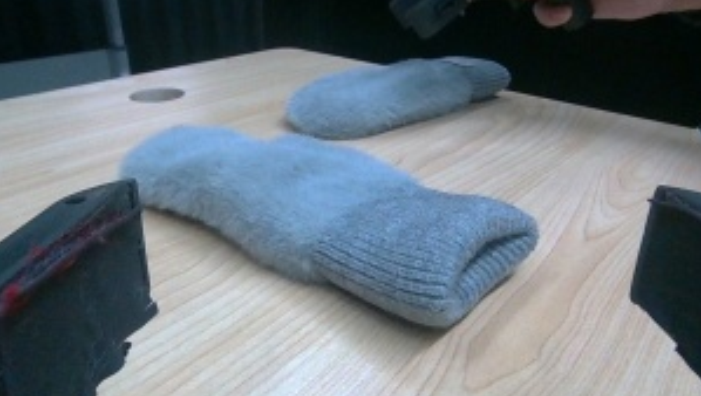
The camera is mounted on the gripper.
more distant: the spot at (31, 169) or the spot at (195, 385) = the spot at (31, 169)
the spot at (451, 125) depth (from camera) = 416 mm
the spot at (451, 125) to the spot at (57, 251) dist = 376 mm
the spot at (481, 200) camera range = 210 mm
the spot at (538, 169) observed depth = 337 mm
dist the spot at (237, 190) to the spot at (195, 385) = 96 mm
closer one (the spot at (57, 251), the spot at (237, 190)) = the spot at (57, 251)
